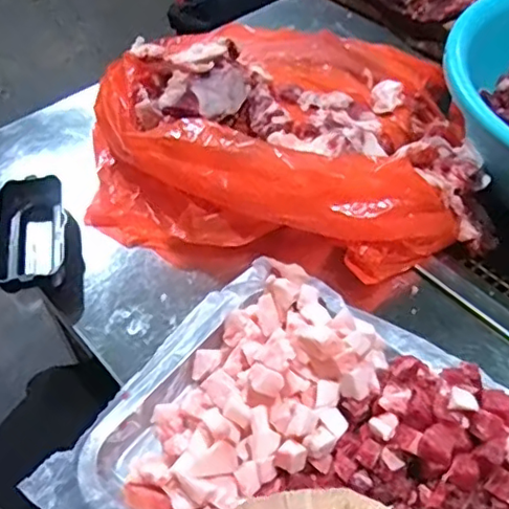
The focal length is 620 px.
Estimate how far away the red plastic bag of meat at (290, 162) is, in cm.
54.1
